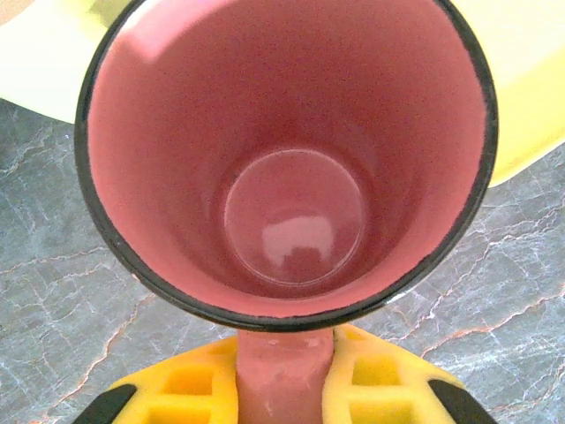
Between the spot at pixel (515,41) and the spot at pixel (335,62), the lens is nearest to the spot at pixel (335,62).
Straight-line distance, the spot at pixel (427,50) to the spot at pixel (335,62): 2.8 centimetres.
The range from the camera to the spot at pixel (472,275) is 18.1 centimetres.
Between the spot at pixel (359,181) and the spot at pixel (427,50), the greater distance from the camera belongs to the spot at pixel (359,181).
The spot at pixel (284,174) has a depth from the camera of 13.2 centimetres.
